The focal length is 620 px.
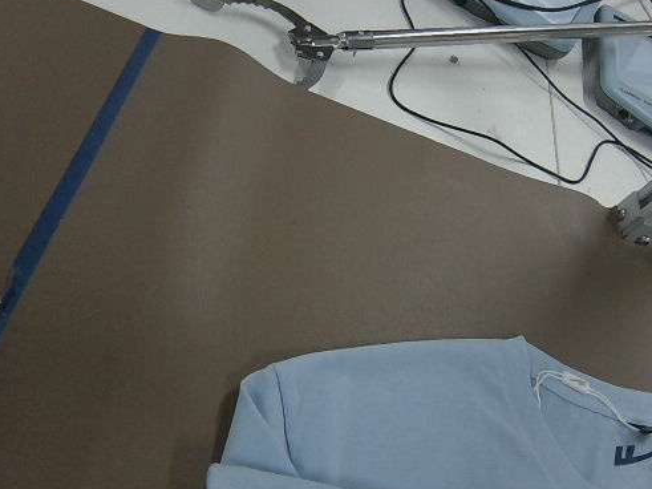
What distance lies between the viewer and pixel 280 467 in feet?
0.95

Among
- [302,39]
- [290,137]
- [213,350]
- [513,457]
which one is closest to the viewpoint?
[213,350]

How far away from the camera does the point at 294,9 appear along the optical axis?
2.167 ft

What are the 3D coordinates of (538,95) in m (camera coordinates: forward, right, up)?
(0.733, 0.255, 0.180)

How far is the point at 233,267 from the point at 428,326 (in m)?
0.12

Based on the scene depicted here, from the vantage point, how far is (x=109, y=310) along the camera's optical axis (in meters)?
0.30

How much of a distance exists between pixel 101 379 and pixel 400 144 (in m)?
0.26

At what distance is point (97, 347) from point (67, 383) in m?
0.02

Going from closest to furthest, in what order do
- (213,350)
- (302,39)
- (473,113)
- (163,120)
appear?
(213,350), (163,120), (302,39), (473,113)

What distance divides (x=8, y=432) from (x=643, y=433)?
1.146ft

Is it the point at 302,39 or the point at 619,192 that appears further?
the point at 619,192

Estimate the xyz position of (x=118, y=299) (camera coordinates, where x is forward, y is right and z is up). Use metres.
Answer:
(0.309, -0.101, -0.027)

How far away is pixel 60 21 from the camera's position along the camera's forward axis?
0.39 metres

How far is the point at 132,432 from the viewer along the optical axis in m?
0.28

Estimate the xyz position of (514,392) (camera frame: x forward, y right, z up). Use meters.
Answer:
(0.358, 0.111, -0.087)

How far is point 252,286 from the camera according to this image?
1.108 feet

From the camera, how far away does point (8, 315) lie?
28.7 centimetres

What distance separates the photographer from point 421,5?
749 mm

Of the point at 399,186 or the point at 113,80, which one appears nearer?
the point at 113,80

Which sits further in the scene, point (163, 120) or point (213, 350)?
point (163, 120)

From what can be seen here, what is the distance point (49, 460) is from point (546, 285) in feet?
1.02

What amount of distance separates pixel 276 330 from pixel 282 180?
0.10 meters

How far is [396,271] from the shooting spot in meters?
0.38
